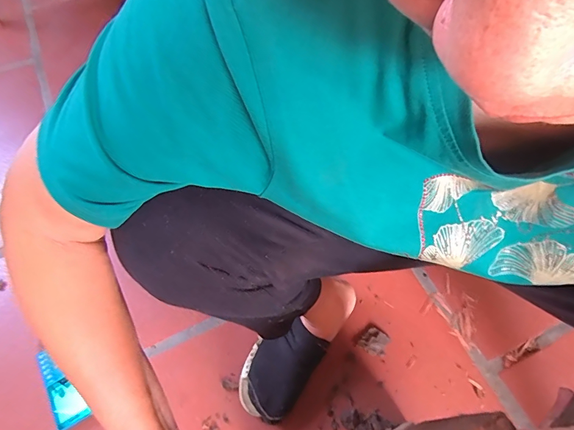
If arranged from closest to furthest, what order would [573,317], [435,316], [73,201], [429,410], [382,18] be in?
[382,18] → [73,201] → [573,317] → [429,410] → [435,316]

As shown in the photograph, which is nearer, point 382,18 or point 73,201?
point 382,18

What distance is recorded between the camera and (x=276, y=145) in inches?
7.11

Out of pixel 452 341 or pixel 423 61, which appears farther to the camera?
pixel 452 341

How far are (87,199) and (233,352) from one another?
1.506 ft

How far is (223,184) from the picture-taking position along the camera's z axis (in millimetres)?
221

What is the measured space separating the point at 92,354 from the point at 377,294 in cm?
47.5

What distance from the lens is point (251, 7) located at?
0.148 m

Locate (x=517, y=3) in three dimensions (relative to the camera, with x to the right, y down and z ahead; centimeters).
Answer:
(3.7, -3.4, 6.2)

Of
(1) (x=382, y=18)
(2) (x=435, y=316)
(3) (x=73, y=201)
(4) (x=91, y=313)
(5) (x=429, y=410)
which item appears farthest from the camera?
(2) (x=435, y=316)

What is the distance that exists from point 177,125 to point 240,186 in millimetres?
50

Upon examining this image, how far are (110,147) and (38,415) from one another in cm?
58.6

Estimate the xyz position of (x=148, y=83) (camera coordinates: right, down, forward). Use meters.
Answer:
(-0.065, -0.062, 0.180)

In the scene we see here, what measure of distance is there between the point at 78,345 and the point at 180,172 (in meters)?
0.161

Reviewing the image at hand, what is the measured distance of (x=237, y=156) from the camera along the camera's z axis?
20.5 cm

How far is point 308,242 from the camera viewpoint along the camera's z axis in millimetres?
290

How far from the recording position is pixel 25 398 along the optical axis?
59.0 centimetres

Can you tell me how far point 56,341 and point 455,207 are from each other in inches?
11.74

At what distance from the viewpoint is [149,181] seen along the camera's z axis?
206 mm

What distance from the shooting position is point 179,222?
221 millimetres

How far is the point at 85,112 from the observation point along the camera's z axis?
19.4cm

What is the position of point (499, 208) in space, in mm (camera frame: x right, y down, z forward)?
(154, -5, 278)

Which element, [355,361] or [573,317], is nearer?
[573,317]
